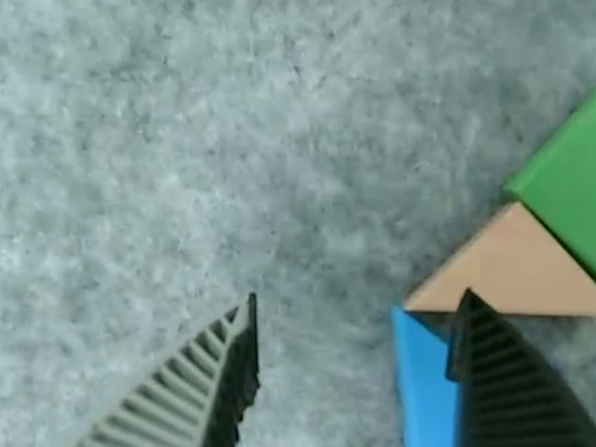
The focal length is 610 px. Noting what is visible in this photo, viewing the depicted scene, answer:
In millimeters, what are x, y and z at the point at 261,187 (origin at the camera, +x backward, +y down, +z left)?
(-140, -8, 8)

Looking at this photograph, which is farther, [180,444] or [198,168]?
[198,168]

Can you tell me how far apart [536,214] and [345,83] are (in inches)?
2.00

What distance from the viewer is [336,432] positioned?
5.61 inches

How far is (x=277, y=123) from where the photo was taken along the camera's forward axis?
139 mm

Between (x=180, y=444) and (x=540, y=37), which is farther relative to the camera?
(x=540, y=37)

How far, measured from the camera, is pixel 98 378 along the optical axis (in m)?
0.14

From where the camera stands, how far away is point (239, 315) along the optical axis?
114mm

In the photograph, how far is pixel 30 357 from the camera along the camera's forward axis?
0.14 meters

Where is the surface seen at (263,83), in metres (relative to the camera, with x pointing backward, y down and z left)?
(-0.139, -0.031, 0.008)

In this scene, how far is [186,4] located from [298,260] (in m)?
0.06

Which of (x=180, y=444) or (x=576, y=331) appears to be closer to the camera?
(x=180, y=444)

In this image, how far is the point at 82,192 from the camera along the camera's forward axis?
0.14 metres

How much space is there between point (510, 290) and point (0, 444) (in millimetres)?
122

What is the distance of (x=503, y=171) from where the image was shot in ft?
0.45

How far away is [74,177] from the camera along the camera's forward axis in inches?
5.59

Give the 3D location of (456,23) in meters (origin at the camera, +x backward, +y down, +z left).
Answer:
(-0.136, -0.044, -0.035)

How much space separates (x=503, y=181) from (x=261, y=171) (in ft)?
0.18

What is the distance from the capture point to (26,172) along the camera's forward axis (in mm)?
142
